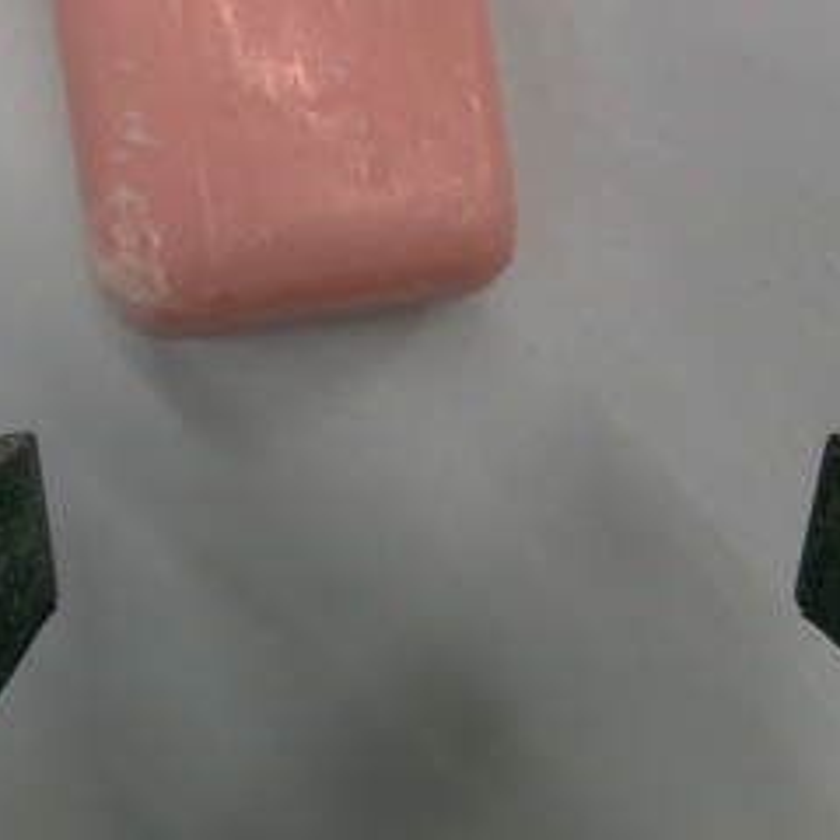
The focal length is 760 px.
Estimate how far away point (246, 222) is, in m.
0.09
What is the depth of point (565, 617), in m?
0.12
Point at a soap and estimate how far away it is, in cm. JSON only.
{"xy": [288, 148], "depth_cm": 8.7}
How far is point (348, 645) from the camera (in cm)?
11.8
